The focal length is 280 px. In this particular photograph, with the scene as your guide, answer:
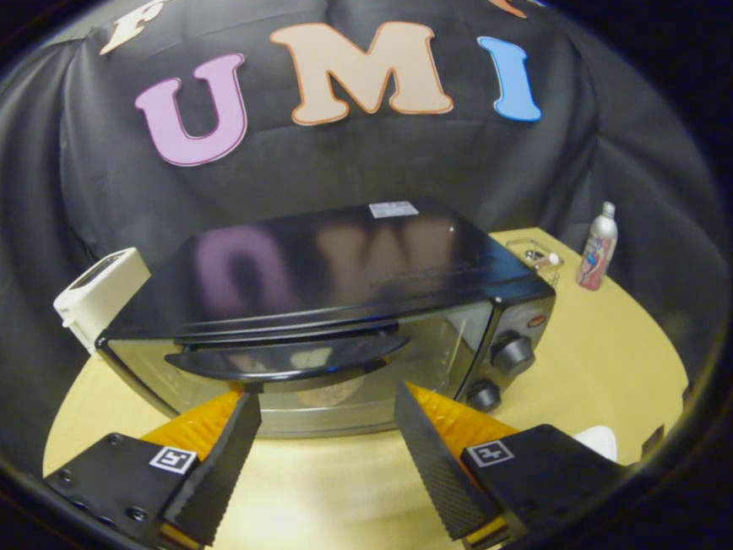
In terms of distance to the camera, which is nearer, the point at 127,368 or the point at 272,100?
the point at 127,368

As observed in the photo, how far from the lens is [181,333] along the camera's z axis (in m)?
0.13

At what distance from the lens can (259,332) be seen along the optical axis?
0.13 m

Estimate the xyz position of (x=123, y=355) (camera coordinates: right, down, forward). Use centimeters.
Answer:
(-16.7, 6.4, 13.0)

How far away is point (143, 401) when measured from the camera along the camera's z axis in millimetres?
253

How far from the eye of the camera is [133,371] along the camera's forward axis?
0.14 metres

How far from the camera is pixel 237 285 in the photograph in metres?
0.17

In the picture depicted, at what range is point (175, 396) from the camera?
0.16 m

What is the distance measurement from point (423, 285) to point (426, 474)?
11.3cm

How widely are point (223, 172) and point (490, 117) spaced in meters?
0.66

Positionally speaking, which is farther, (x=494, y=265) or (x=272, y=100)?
(x=272, y=100)

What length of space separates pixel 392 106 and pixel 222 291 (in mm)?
561

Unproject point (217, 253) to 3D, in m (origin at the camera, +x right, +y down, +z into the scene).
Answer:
(-0.135, -0.023, 0.226)

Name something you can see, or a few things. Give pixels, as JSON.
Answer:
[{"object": "dark curved handle", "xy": [285, 362]}]

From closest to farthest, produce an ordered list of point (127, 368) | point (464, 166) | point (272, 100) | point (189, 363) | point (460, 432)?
1. point (460, 432)
2. point (189, 363)
3. point (127, 368)
4. point (272, 100)
5. point (464, 166)

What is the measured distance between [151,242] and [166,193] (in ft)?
0.56

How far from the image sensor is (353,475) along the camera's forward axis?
19.9 cm

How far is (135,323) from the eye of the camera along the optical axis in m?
0.14
